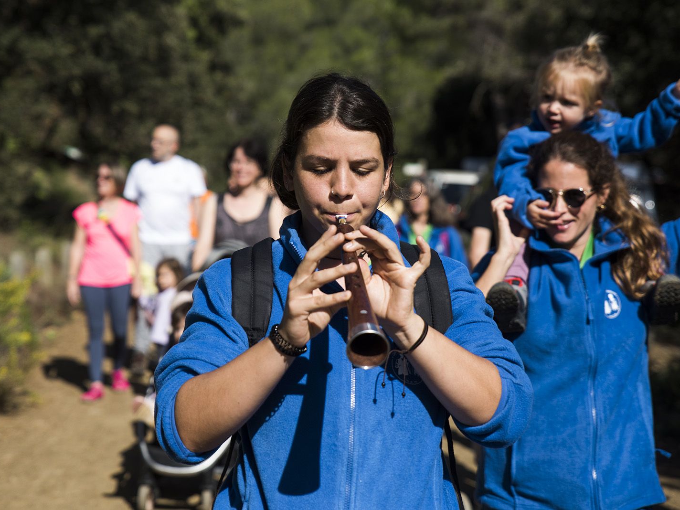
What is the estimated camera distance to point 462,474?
5709 mm

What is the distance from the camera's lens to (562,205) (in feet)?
8.92

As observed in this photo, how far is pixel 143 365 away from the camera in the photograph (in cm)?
799

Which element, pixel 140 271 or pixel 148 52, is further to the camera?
pixel 148 52

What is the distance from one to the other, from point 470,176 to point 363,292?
19.4 m

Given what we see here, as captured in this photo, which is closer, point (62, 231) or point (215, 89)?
point (62, 231)

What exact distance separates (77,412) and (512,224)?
5.26 m

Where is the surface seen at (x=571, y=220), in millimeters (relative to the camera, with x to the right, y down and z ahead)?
(841, -126, 2732)

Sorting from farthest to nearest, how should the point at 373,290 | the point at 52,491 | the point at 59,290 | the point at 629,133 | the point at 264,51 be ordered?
the point at 264,51 > the point at 59,290 > the point at 52,491 > the point at 629,133 > the point at 373,290

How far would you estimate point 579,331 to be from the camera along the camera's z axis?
104 inches

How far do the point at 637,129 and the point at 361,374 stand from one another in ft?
7.33

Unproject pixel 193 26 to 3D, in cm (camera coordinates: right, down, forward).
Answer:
(-430, -669, 2226)

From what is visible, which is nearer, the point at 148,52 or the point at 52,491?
the point at 52,491

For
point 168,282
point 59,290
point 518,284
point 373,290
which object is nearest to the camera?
point 373,290

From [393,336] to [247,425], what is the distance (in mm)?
469

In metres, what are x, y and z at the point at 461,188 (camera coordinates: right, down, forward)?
(2.96, -1.63, 18.41)

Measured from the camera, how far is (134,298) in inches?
303

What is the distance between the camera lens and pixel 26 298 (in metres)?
9.97

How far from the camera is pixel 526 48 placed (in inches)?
944

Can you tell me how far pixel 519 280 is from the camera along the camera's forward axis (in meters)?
2.75

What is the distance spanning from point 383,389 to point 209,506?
333cm

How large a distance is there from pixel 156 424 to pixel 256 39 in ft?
134

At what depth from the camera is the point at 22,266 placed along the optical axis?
10.4m
